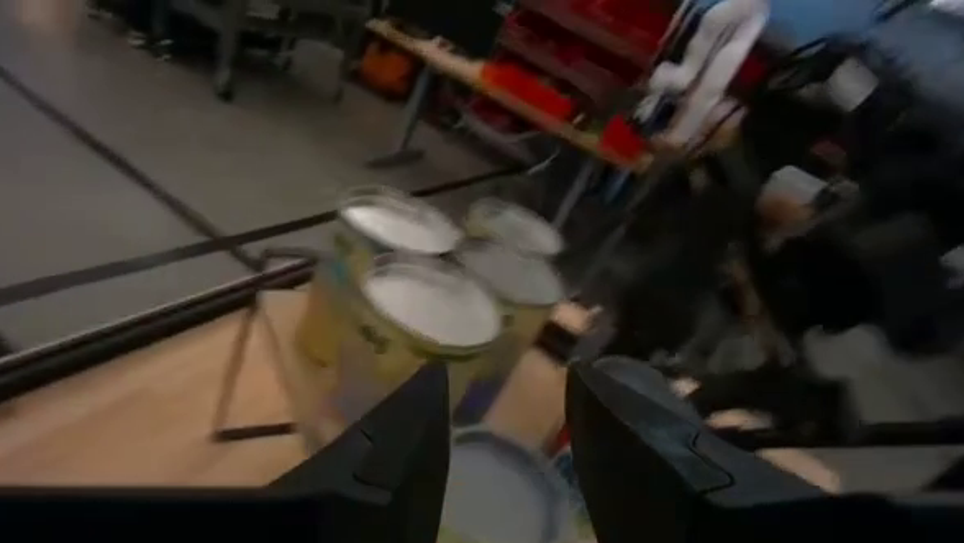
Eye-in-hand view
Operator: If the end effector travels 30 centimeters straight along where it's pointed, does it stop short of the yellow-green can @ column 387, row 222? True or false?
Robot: false
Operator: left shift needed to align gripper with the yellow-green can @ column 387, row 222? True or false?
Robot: true
